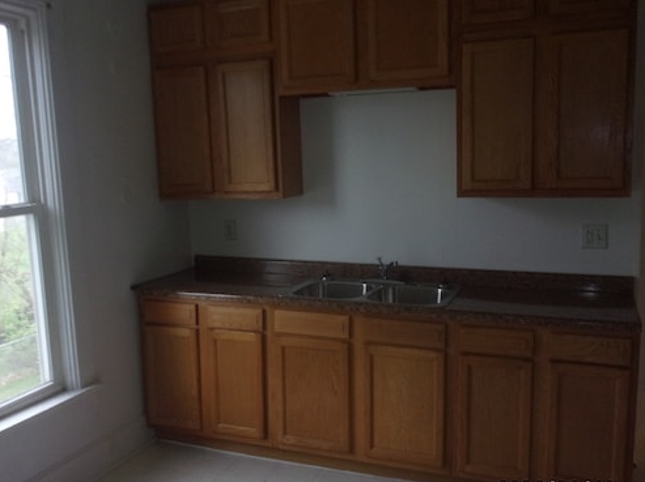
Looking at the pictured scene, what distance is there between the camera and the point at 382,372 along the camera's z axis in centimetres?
295

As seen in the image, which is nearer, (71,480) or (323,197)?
(71,480)

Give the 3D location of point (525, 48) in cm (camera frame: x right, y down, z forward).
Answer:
(88, -83, 278)

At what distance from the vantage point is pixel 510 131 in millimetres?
2858

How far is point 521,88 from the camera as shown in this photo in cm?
281

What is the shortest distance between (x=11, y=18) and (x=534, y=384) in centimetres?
271

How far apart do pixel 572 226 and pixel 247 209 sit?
1.78 m

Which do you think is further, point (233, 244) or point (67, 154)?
point (233, 244)

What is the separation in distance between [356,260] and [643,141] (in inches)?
59.8

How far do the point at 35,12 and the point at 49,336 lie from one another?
1448mm

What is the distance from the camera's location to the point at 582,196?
2801 millimetres

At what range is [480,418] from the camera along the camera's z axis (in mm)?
2800

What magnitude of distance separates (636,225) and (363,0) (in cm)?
166

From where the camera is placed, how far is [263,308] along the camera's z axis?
314 centimetres

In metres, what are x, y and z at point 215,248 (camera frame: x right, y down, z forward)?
(-0.65, 0.05, 3.89)

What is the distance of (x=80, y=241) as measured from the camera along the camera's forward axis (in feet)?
9.94

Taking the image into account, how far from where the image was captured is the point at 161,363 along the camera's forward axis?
341 centimetres

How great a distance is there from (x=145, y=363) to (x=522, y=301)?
6.51ft

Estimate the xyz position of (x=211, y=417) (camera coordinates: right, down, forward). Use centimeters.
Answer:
(-58, 92, 332)

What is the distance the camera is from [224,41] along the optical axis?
10.9 feet
